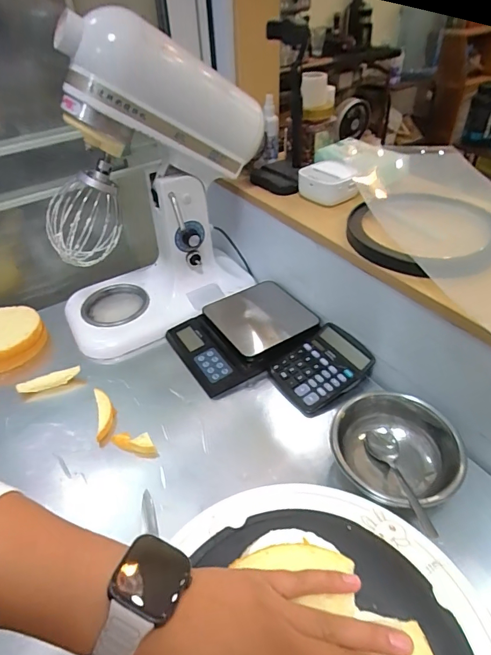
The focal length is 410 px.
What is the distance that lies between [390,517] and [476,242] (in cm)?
41.2

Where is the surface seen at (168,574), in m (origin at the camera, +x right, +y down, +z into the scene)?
(-0.046, 0.148, 0.246)

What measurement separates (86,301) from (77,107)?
389mm

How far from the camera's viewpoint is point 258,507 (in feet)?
1.262

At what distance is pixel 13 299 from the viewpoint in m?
0.888

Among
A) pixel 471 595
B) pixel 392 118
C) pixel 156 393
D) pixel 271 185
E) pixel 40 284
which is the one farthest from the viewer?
pixel 392 118

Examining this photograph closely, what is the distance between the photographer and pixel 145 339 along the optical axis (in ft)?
2.530

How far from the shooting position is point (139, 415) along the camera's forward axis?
0.660m

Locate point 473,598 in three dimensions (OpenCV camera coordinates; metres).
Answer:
(0.179, 0.213, 0.327)

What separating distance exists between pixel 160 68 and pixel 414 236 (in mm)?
469

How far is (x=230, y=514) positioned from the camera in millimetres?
380

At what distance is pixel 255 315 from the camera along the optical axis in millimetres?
745

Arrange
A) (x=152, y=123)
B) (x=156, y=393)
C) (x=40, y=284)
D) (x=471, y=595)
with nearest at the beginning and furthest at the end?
1. (x=471, y=595)
2. (x=152, y=123)
3. (x=156, y=393)
4. (x=40, y=284)

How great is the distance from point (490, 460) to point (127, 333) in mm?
608

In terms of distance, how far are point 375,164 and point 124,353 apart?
55.3cm

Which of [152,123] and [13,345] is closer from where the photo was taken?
[152,123]

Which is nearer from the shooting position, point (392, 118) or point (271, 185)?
point (271, 185)

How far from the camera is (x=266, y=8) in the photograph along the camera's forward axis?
0.680 metres

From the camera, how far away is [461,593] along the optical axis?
329 mm

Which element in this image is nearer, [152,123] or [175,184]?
[152,123]

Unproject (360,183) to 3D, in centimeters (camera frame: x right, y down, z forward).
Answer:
(19.8, -24.7, 71.3)

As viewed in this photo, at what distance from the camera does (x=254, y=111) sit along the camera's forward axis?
0.670 meters

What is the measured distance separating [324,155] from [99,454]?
667mm
